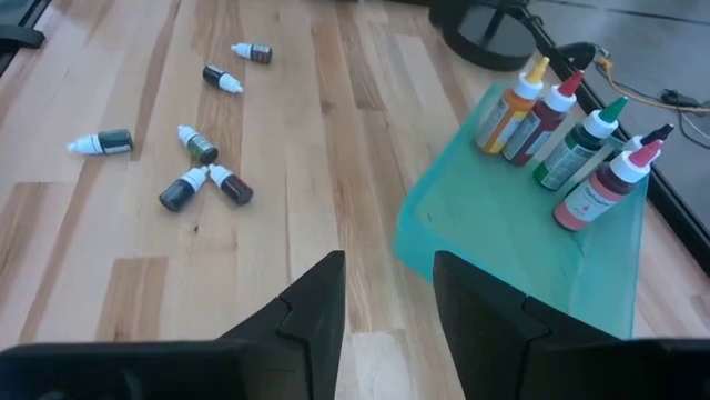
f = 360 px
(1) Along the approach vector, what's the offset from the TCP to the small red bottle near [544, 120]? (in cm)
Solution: 28.9
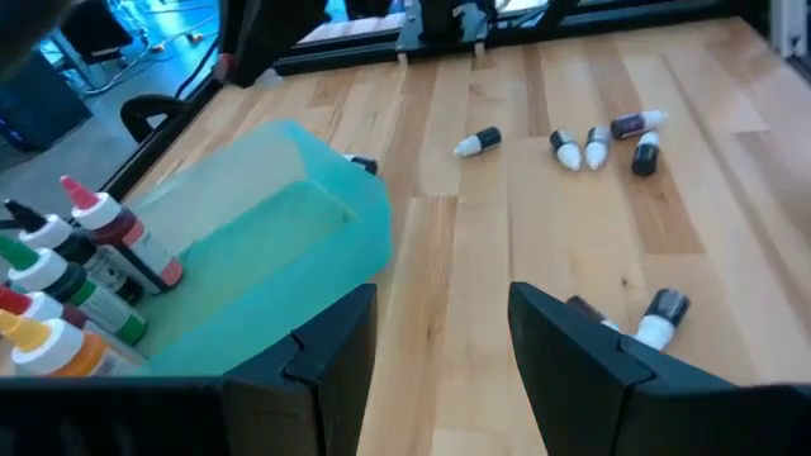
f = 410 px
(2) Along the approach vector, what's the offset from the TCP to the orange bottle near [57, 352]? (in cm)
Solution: 8.4
